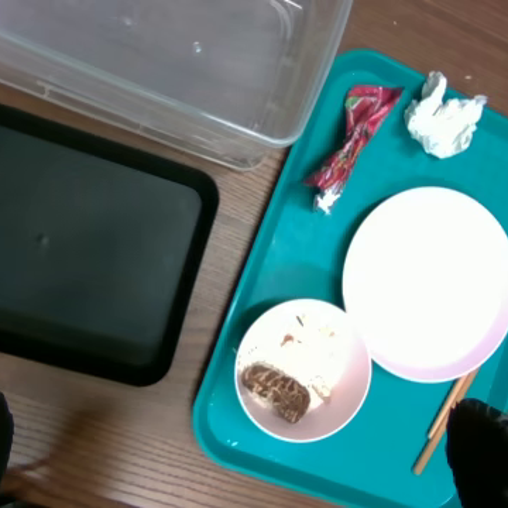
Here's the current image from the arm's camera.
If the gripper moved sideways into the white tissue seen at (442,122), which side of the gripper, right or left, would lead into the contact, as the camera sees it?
Right.
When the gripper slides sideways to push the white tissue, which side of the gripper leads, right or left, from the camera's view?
Right.
